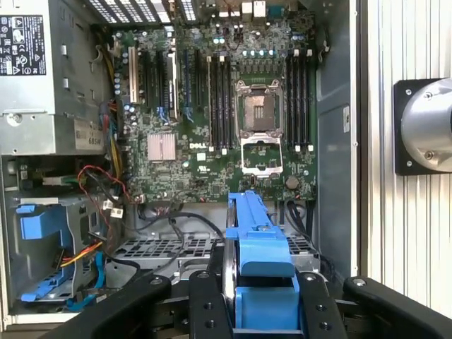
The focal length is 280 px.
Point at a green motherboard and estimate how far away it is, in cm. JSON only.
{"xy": [215, 95], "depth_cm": 44.2}
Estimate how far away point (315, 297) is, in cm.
8.9
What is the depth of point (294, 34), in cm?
43.6
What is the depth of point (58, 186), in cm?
36.8
